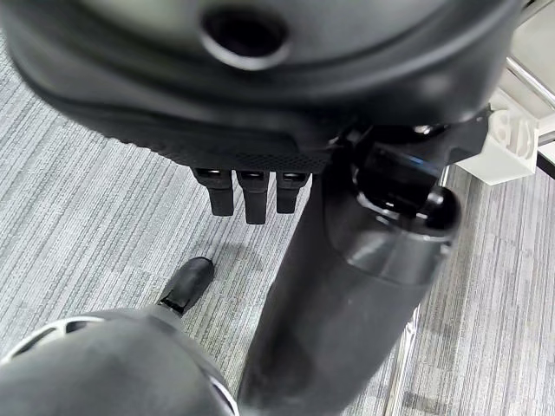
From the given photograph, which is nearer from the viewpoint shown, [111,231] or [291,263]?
[291,263]

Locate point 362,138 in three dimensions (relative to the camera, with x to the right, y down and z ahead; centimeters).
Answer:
(1.8, -1.9, 6.3)

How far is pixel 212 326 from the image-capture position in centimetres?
57.6

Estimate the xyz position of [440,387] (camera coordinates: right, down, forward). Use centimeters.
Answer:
(40.8, 45.9, 71.7)

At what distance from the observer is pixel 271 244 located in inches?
25.33

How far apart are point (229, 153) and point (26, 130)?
706 mm

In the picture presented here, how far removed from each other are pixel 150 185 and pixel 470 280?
0.923 m

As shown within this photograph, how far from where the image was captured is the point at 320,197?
7.1 centimetres

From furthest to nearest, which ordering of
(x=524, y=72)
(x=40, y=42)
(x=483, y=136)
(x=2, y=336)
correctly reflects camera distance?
(x=524, y=72), (x=2, y=336), (x=483, y=136), (x=40, y=42)

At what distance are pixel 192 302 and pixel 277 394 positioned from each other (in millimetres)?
481

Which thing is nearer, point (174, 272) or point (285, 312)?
point (285, 312)

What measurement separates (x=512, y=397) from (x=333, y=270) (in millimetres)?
1124

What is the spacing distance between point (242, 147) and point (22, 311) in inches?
26.84

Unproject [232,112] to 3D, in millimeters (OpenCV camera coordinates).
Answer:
(-12, -22, 53)

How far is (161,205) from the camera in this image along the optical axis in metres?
0.583

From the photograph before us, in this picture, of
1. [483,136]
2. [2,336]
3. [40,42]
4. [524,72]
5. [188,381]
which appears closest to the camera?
[40,42]

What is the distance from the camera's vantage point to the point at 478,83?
50 mm

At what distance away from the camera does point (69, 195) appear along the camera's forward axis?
538 millimetres

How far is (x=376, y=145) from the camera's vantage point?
6.2 centimetres

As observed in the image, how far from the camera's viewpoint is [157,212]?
0.579m

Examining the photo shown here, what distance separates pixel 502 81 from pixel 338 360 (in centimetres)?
99.2

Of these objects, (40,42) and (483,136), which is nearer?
(40,42)

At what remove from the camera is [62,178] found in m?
0.538
